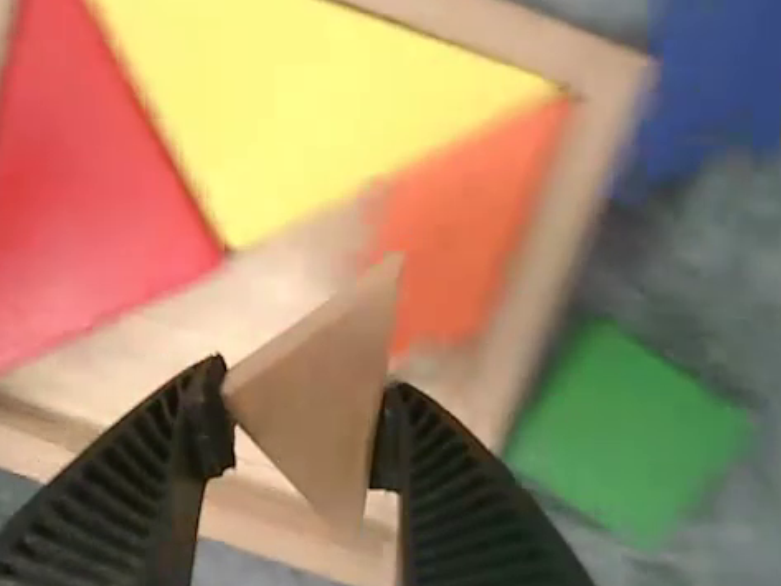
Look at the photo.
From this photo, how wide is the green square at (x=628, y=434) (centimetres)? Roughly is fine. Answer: 4 centimetres
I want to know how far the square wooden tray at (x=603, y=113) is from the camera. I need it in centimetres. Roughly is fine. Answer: 14 centimetres
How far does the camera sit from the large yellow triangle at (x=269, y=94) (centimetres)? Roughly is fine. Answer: 14 centimetres
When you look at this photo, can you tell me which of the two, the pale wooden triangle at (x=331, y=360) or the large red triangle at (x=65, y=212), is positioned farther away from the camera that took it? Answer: The large red triangle
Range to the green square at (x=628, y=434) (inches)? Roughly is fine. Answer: 6 inches
